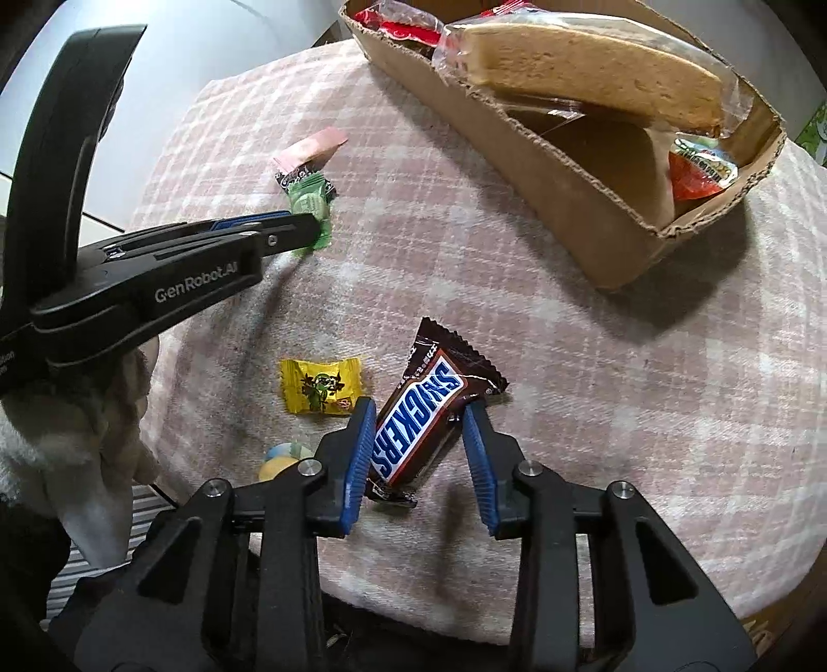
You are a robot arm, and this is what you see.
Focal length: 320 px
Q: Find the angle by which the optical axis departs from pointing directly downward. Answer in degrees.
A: 17
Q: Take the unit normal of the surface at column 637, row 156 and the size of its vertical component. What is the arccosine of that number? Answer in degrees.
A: 2
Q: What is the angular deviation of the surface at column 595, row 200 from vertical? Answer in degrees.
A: 6
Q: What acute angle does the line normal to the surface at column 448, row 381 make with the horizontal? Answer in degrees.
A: 73
